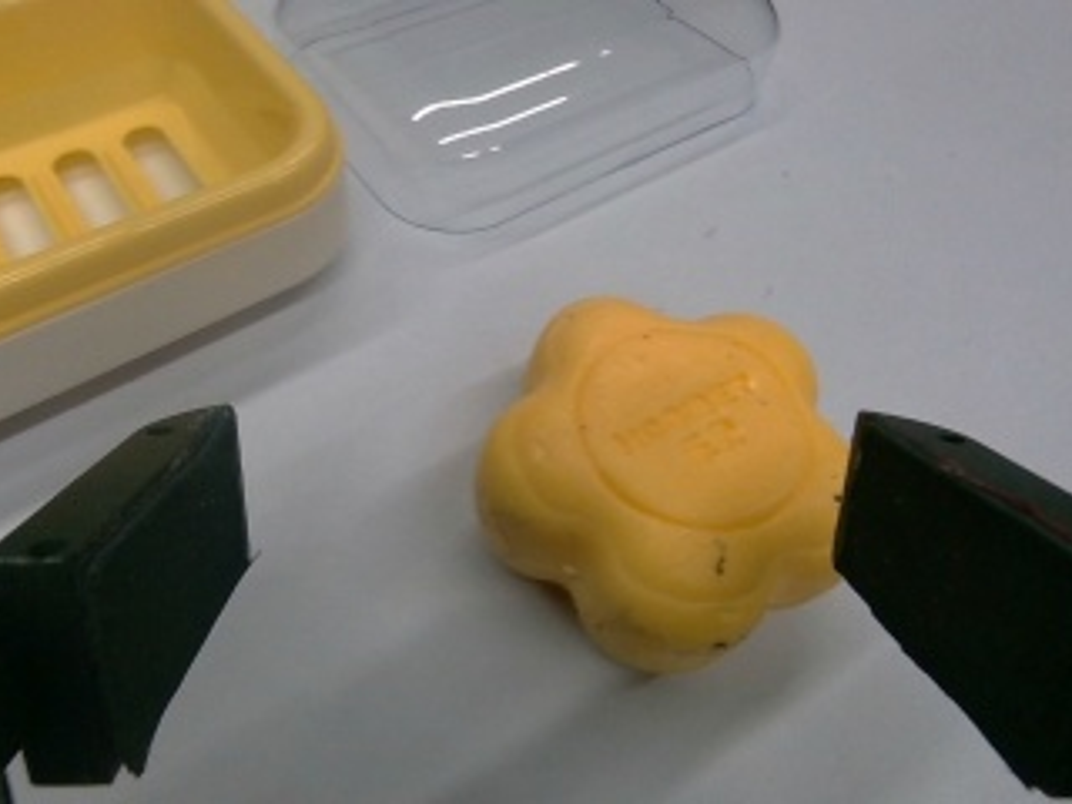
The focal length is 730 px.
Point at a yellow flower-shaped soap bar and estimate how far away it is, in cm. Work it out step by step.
Pixel: (664, 460)
Opposite edges: (645, 667), (675, 324)
Span in pixels = √((675 − 645)² + (667 − 324)²) = 344 px
Actual span ≈ 5.6 cm
Depth = focal length × actual span / span in pixels = 730 × 5.6 / 344 = 11.9 cm
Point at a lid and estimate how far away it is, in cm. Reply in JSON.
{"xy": [500, 98], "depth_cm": 21.3}
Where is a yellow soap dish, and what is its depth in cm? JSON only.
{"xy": [51, 162], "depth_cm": 17.4}
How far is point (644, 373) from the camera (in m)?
0.119
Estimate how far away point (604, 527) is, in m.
0.107
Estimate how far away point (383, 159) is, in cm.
19.5
